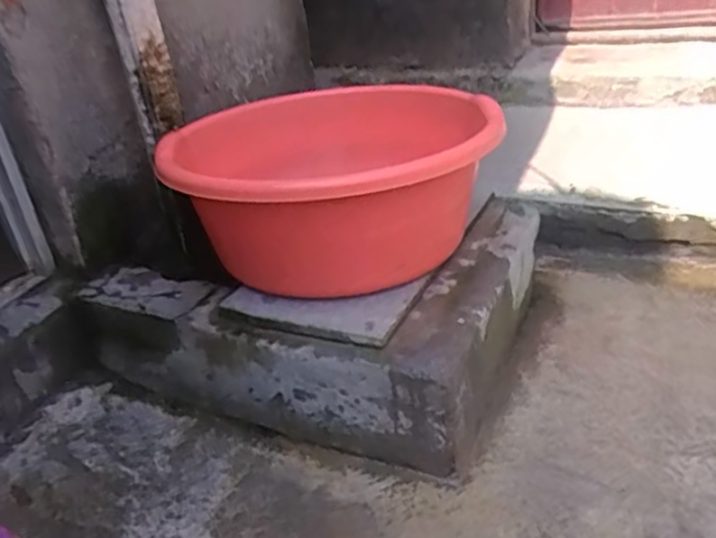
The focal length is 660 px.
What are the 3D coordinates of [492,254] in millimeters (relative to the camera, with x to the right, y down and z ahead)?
(240, -27, 1185)

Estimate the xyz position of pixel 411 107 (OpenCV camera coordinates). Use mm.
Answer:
(110, -331, 1367)

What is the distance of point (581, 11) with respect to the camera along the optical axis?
214.7cm

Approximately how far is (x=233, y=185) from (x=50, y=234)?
0.465 meters

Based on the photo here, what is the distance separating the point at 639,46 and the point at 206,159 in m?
1.479

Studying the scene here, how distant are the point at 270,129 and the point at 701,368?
898 millimetres

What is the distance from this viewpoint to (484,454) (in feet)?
3.300

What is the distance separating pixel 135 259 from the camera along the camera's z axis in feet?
4.316

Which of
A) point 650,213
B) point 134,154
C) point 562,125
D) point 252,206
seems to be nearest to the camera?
point 252,206

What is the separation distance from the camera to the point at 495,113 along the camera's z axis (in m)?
1.080

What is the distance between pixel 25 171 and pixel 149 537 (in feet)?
2.023

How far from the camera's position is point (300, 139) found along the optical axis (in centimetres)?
137.5

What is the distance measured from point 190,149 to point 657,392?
91.5 centimetres

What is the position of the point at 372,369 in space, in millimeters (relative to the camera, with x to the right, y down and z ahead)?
(21, 143, 948)

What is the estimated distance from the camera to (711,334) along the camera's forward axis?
1225 millimetres

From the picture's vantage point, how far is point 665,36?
6.709 feet

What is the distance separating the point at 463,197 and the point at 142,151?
0.663 metres

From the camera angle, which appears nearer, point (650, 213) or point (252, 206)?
point (252, 206)

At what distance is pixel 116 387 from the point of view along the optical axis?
1.185 m

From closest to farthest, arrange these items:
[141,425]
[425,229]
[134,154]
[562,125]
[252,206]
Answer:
[252,206], [425,229], [141,425], [134,154], [562,125]

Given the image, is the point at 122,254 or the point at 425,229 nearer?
the point at 425,229

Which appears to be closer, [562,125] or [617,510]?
[617,510]

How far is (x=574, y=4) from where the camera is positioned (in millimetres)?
2119
